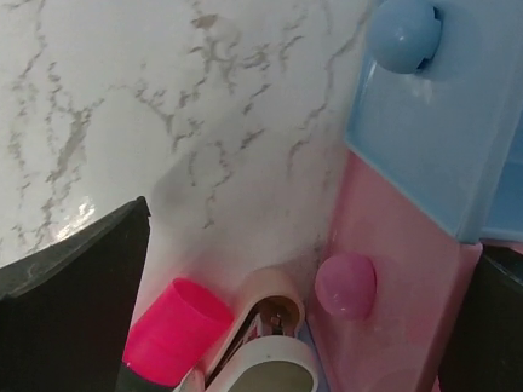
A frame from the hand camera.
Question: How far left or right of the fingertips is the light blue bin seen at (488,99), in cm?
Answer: 4.2 cm right

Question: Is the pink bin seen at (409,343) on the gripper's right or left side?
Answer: right

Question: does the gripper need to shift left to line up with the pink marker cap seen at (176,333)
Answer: yes

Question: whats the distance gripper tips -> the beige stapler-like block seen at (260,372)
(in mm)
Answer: 48 mm

